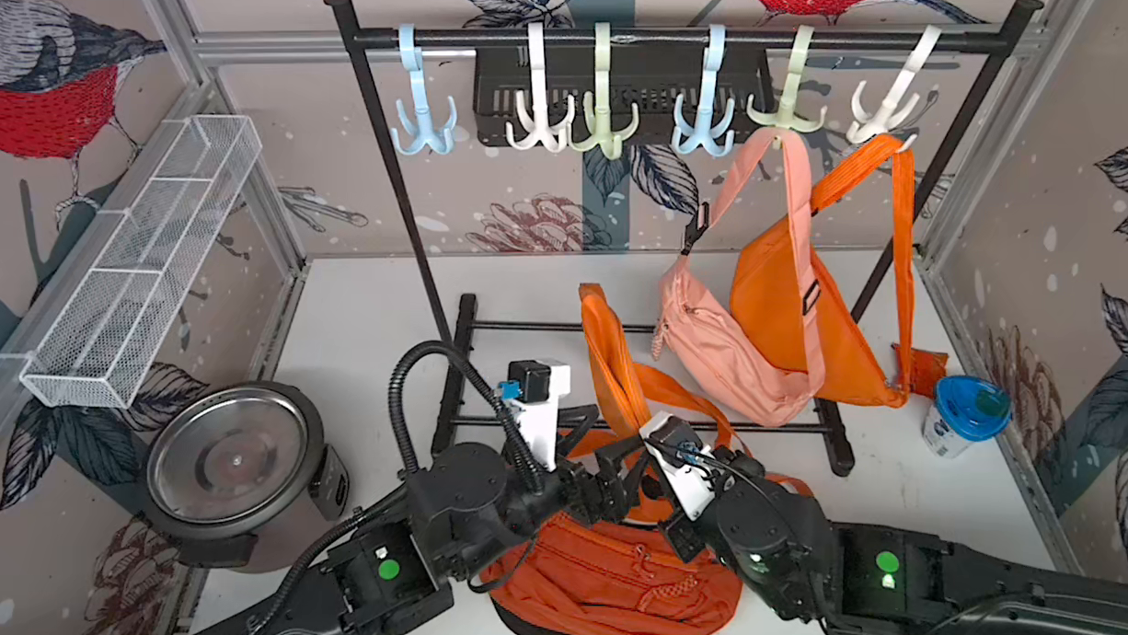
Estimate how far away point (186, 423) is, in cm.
81.7
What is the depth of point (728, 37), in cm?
61.7
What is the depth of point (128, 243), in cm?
78.4
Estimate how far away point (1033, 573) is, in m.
0.478
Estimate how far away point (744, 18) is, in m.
0.955
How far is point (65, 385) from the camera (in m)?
0.684
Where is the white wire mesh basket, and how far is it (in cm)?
(156, 237), 82.5 cm
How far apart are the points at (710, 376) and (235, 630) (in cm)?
65.2
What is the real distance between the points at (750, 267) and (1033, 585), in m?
0.520
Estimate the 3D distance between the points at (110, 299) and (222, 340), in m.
0.423
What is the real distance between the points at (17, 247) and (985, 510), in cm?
121.3
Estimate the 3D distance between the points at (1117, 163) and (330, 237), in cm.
120.0
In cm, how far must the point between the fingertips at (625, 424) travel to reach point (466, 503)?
21.7
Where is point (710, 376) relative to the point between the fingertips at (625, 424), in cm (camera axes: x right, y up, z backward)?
14.1, 1.8, -29.1
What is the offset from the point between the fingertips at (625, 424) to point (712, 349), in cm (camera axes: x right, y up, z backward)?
14.3, 5.7, -28.7
